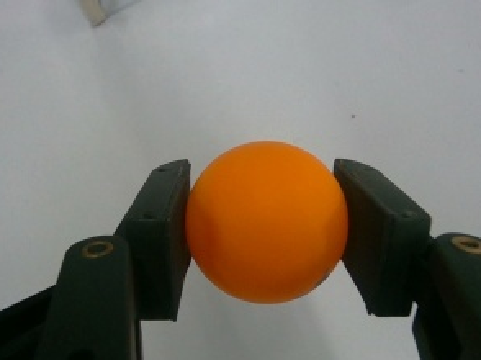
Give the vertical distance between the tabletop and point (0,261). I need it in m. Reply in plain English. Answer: It's 0.00 meters up.
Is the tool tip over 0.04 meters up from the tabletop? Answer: yes
